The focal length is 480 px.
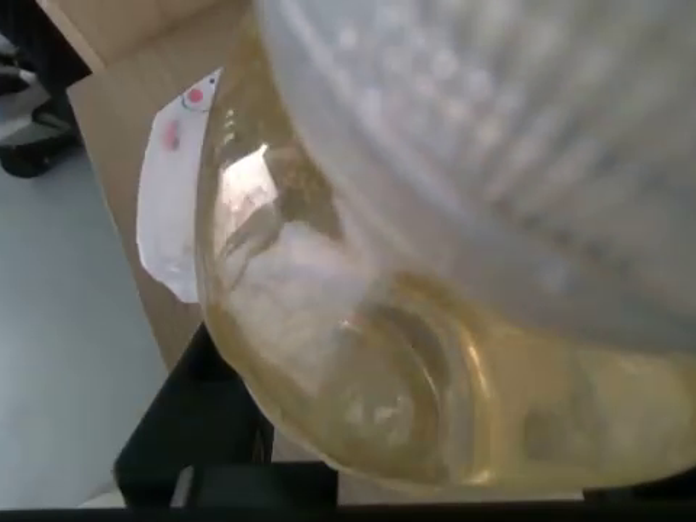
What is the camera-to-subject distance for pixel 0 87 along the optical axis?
171.8cm

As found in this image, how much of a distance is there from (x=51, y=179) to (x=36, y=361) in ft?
2.52

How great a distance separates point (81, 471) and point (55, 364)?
0.34 metres

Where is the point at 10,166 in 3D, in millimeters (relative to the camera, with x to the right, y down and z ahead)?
(-1211, -342, 1729)

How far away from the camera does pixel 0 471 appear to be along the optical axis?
1248 mm

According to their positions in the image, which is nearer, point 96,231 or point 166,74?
point 166,74

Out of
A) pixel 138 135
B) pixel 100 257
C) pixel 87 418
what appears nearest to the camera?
pixel 138 135

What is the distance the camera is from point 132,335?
1388mm

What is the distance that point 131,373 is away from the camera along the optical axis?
132.8 centimetres

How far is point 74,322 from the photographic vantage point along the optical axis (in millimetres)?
1447

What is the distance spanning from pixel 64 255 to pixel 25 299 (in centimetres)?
17.6

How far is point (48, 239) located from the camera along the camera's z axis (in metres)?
1.65

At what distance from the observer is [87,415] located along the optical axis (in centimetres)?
128.8

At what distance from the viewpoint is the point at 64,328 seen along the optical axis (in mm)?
1441

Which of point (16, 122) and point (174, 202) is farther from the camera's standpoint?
point (16, 122)

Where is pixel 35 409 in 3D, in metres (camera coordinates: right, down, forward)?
(-0.858, 0.409, 1.322)

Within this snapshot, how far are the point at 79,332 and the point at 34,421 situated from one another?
259 millimetres

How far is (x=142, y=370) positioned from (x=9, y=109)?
1.07 metres

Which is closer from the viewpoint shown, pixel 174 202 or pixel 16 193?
pixel 174 202

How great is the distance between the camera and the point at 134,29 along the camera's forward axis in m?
0.70

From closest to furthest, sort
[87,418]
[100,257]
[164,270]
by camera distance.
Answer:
1. [164,270]
2. [87,418]
3. [100,257]

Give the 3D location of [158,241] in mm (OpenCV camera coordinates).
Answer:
(-155, -16, 394)

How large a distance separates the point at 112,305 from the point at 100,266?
165 mm
